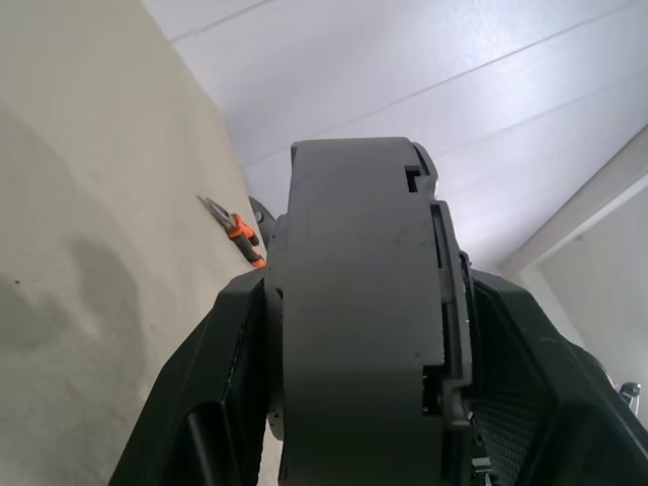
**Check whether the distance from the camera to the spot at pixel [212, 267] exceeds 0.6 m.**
no

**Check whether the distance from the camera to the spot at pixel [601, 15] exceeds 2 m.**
no

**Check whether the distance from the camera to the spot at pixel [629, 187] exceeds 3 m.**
no

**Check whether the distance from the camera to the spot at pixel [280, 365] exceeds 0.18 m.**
no

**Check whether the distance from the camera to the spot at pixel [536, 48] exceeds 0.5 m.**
yes

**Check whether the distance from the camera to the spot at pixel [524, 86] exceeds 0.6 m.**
yes

